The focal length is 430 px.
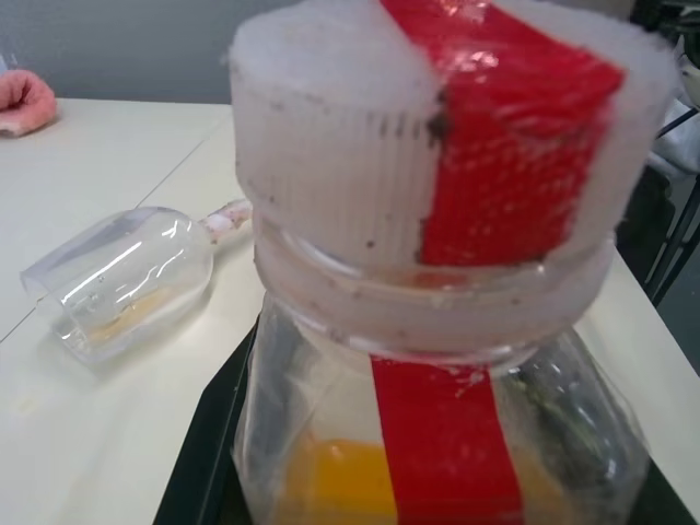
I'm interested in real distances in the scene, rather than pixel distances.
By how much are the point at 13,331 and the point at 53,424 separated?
0.087 metres

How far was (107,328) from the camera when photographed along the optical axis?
8.80 inches

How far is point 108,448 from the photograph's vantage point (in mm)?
209

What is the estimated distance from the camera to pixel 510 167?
16.8 centimetres

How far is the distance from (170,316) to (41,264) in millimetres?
70

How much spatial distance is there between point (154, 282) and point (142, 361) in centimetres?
4.9

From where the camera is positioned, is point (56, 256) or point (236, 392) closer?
point (236, 392)

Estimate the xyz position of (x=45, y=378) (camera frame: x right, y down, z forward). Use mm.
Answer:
(-172, 61, 240)

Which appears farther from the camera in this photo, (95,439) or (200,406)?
(95,439)

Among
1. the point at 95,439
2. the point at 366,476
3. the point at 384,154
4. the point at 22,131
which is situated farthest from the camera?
the point at 22,131

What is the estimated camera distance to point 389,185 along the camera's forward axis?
152 mm

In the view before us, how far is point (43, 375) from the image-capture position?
0.242m

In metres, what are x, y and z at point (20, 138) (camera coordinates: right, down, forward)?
(-0.416, -0.165, 0.535)

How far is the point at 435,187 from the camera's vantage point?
0.506ft

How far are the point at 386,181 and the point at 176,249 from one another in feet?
0.488

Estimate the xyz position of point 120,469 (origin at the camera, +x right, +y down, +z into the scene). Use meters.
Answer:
(-0.108, 0.093, 0.201)

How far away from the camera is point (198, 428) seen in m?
0.067

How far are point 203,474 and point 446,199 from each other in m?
0.123

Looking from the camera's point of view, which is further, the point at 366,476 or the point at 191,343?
the point at 191,343

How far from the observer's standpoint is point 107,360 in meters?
0.248

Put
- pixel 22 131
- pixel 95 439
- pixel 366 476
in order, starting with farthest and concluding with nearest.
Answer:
pixel 22 131 > pixel 95 439 > pixel 366 476

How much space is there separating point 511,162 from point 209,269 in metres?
0.186

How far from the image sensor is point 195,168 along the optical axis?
0.454m
